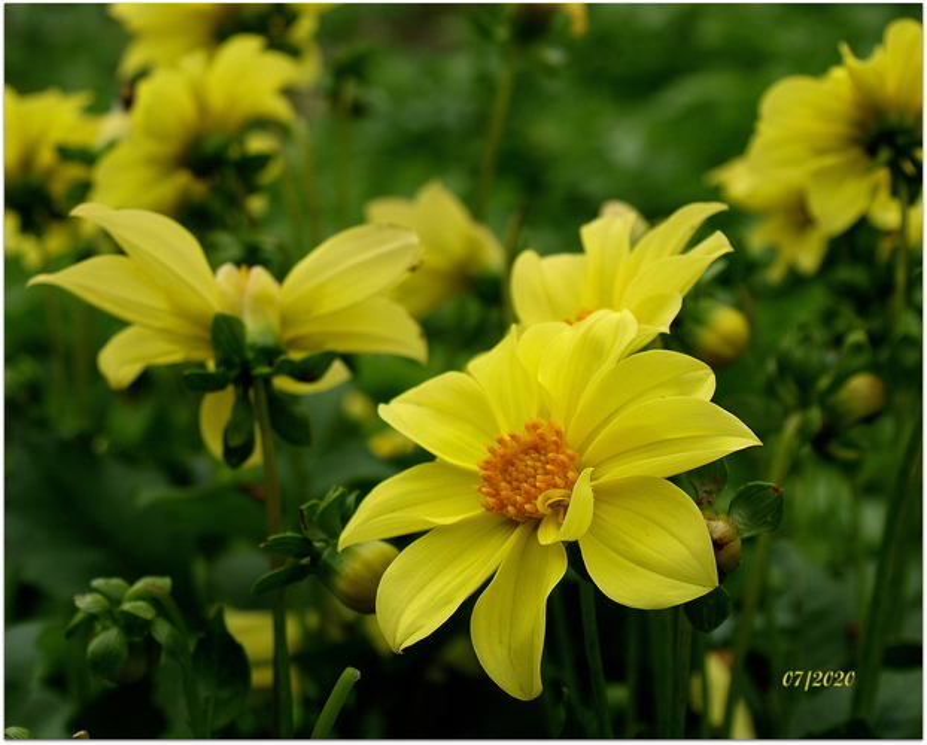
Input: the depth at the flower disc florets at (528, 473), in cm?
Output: The camera is 31.3 cm from the flower disc florets at (528, 473).
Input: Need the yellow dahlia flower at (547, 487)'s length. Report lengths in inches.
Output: About 3.3 in, I think.
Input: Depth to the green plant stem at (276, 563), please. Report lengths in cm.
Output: Depth: 36.0 cm.
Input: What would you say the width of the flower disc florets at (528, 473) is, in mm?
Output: Somewhere near 21 mm.
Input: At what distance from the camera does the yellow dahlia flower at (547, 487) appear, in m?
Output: It's about 0.313 m away.
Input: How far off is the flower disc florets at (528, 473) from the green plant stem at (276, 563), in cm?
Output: 8.0 cm or so.
